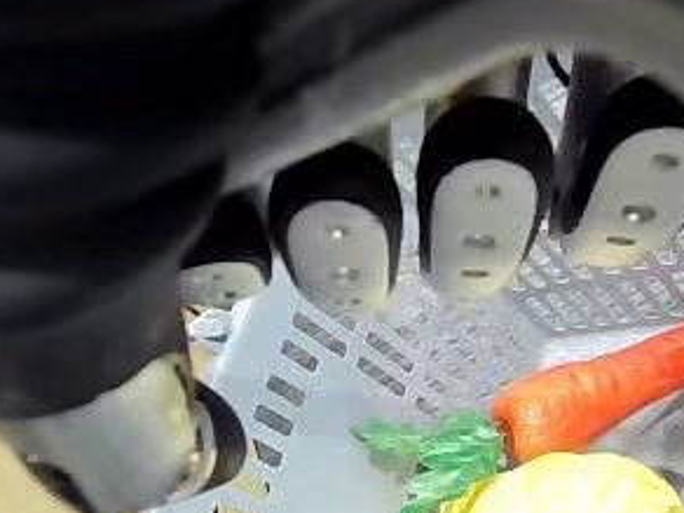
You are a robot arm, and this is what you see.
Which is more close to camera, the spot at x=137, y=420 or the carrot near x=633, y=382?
spot at x=137, y=420

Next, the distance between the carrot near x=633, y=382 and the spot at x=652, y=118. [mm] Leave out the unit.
250

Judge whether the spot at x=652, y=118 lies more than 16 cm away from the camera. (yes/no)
No

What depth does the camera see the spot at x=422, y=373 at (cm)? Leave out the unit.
31.9

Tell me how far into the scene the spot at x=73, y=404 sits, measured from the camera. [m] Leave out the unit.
0.070

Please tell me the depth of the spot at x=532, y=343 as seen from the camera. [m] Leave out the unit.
0.355

